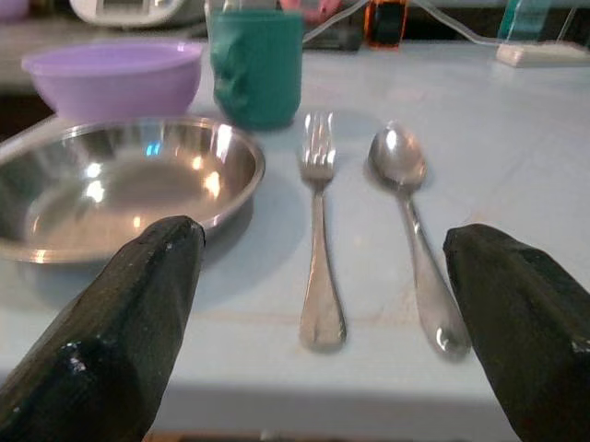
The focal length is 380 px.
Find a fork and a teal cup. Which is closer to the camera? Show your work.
Fork: pixel (317, 230), depth ≈ 21.7 cm
Teal cup: pixel (255, 64), depth ≈ 29.7 cm
Depths: 21.7 < 29.7
Closer: fork
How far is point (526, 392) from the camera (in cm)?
6.7
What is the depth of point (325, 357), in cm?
14.7
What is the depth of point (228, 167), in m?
0.260
